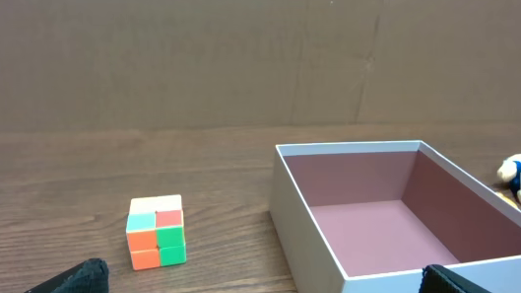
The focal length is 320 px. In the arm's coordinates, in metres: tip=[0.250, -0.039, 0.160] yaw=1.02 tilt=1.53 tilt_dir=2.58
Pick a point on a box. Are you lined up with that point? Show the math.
Box: at (381, 211)
Where the gripper would land if it went straight down: below the image
Gap right in the image ≈ 0.165 m
Gap up in the image ≈ 0.266 m
Image right, in the arm's axes = (cos(yaw), sin(yaw)) = (cos(1.02), sin(1.02)) = (0.523, 0.852)
Image up, in the arm's axes = (-sin(yaw), cos(yaw)) = (-0.852, 0.523)
Move = gap right * image right + gap up * image up = 0.165 * (0.523, 0.852) + 0.266 * (-0.852, 0.523) = (-0.140, 0.280) m
Goal = tip + move = (0.250, -0.039) + (-0.140, 0.280) = (0.110, 0.241) m
Length of the move = sqrt((-0.140)^2 + 0.280^2) = 0.313 m
Lined up (within 0.02 m)? 0.313 >= 0.02, so no
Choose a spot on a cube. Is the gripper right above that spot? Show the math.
Cube: at (154, 231)
Where the gripper would land if it went straight down: below the image
Gap right in the image ≈ -0.089 m
Gap up in the image ≈ 0.152 m
Image right, in the arm's axes = (cos(yaw), sin(yaw)) = (cos(1.02), sin(1.02)) = (0.523, 0.852)
Image up, in the arm's axes = (-sin(yaw), cos(yaw)) = (-0.852, 0.523)
Move = gap right * image right + gap up * image up = -0.089 * (0.523, 0.852) + 0.152 * (-0.852, 0.523) = (-0.176, 0.004) m
Goal = tip + move = (0.250, -0.039) + (-0.176, 0.004) = (0.074, -0.035) m
Length of the move = sqrt((-0.176)^2 + 0.004^2) = 0.176 m
Lined up (within 0.02 m)? 0.176 >= 0.02, so no
